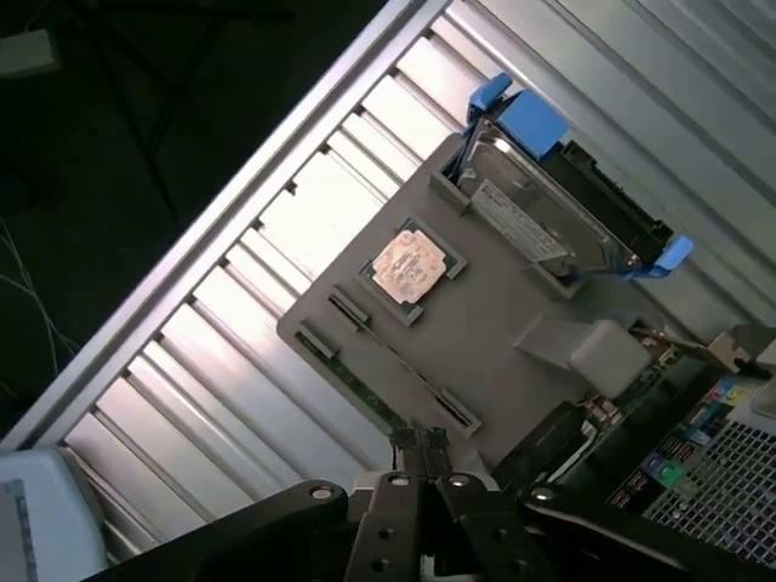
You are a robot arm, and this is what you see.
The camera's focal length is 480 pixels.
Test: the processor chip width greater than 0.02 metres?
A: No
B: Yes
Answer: B: Yes
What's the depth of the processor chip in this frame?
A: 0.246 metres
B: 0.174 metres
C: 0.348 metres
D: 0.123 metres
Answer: C: 0.348 metres
